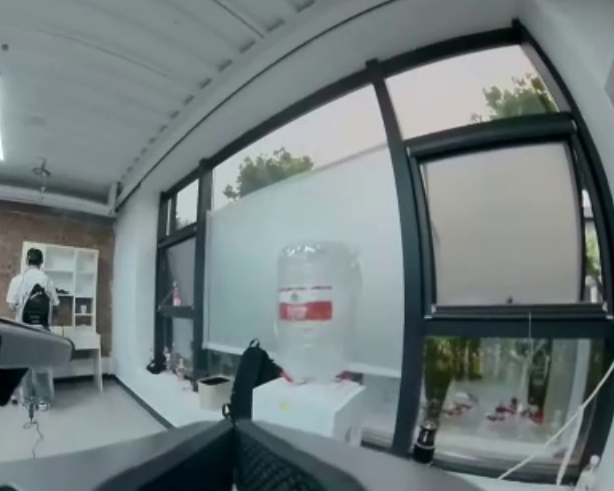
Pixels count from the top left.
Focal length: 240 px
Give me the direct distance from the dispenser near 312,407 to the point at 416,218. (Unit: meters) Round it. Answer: Around 0.95 meters.
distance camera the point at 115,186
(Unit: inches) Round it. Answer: Around 110 inches.
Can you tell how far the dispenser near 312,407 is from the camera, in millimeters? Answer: Around 575 millimeters.
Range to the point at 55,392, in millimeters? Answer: Around 1450 millimeters.
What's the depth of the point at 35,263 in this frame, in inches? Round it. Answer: Around 58 inches.
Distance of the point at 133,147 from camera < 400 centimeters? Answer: Yep.
